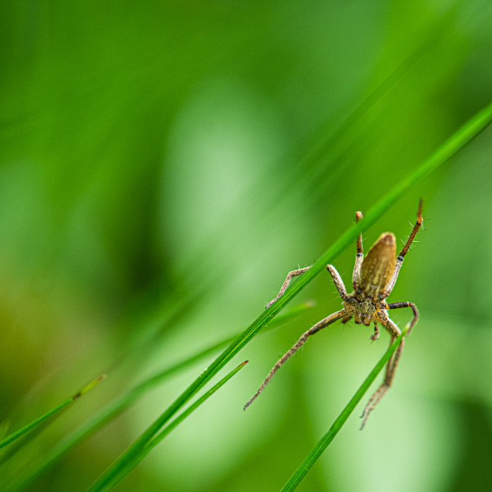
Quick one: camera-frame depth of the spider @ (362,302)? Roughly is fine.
about 0.08 m

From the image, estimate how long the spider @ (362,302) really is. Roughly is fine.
about 0.03 m

